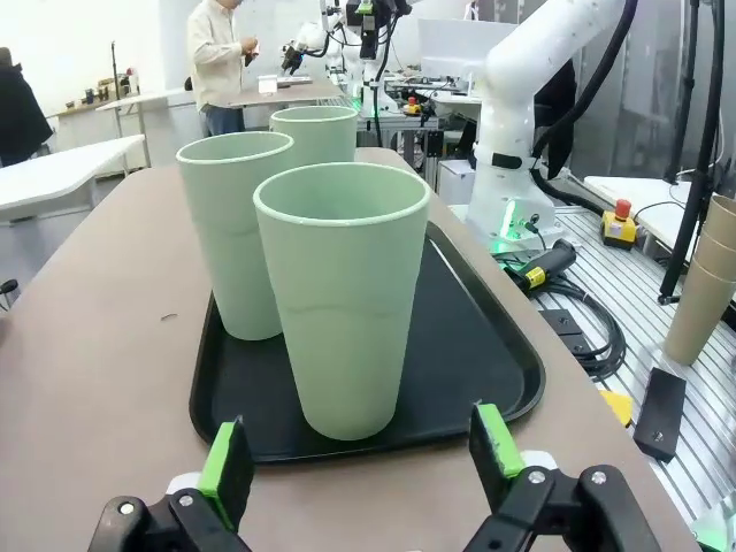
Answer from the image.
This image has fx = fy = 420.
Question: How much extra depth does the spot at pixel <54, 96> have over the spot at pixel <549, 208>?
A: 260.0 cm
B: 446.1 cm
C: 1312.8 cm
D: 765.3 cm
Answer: A

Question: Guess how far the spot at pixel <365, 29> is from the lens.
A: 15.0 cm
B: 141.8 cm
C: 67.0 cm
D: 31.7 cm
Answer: C

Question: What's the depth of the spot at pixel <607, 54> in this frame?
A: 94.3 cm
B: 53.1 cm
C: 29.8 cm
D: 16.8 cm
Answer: B

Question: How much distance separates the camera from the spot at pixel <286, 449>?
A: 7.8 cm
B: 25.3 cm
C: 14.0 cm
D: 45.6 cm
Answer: B

